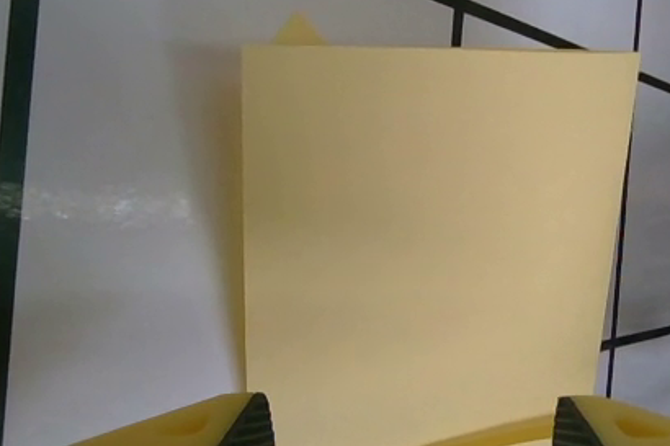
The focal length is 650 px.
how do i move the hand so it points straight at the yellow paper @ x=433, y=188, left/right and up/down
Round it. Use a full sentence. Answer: The sideways and vertical offset from the gripper's axis to the yellow paper @ x=433, y=188 is 0.00 m right and 0.01 m up.
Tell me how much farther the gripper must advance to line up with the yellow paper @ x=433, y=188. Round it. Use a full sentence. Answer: The fingertips would draw even with the yellow paper @ x=433, y=188 after a forward move of 0.06 m.
